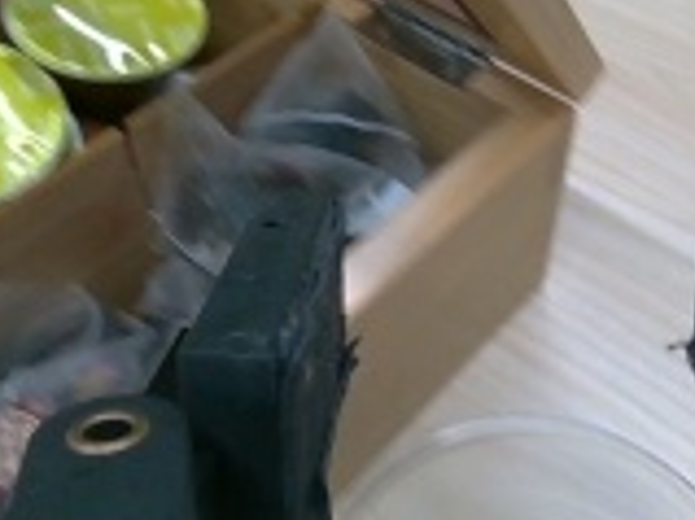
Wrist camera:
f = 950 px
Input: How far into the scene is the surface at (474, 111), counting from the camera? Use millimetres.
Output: 244mm from the camera.
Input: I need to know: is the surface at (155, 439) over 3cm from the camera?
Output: Yes.
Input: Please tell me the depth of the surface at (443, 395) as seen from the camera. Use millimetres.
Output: I'd say 272mm.
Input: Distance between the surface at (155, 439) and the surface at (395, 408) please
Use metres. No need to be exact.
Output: Around 0.19m, point to point.
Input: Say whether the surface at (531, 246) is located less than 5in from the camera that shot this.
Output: No.
